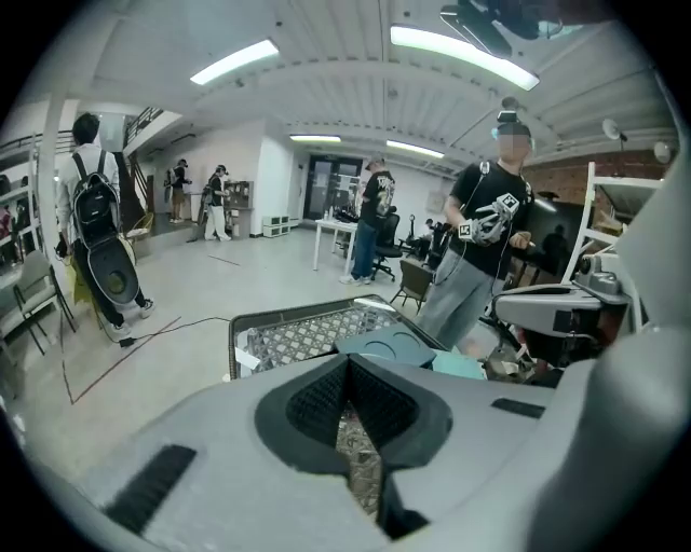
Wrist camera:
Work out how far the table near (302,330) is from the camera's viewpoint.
around 20 inches
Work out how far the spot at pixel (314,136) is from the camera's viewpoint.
around 116 inches
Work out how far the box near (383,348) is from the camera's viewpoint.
around 15 inches
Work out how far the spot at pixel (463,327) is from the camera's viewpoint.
around 34 inches
